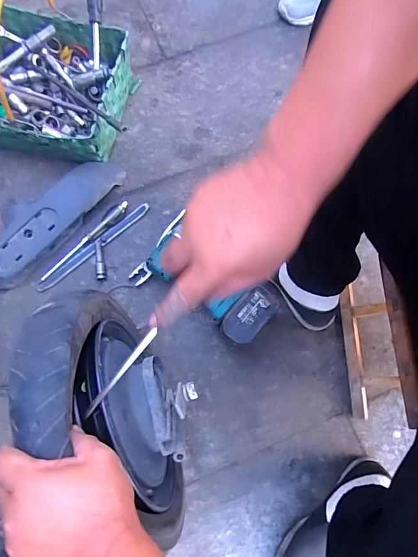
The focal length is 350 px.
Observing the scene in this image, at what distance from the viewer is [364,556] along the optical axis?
28.9 centimetres

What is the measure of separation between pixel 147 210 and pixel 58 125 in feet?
0.844

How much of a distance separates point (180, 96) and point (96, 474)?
87.1 cm

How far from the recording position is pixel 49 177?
823mm

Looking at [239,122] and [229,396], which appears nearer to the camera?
[229,396]

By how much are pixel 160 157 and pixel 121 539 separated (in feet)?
2.510

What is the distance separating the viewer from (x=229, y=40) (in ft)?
3.207

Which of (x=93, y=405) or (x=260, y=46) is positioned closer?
(x=93, y=405)

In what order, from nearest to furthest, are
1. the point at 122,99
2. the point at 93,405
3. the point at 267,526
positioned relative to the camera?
the point at 93,405 → the point at 267,526 → the point at 122,99

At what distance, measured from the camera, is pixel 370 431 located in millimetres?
658

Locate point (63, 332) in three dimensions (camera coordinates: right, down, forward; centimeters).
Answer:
(-15.5, 6.0, 37.3)

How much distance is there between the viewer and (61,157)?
0.821m

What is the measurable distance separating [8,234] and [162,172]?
35.1cm

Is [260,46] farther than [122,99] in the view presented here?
Yes

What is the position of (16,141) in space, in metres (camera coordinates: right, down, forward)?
(-0.408, -0.284, 0.786)

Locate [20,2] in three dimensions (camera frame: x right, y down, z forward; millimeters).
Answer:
(-474, -683, 980)

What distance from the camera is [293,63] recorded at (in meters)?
0.944

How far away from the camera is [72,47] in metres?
0.885

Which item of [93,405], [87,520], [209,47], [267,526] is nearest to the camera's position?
[87,520]

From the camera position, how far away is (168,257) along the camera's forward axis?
32.3 cm

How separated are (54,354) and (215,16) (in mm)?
1015

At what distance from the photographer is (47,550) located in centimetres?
25.0

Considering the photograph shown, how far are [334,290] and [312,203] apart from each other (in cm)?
37.5
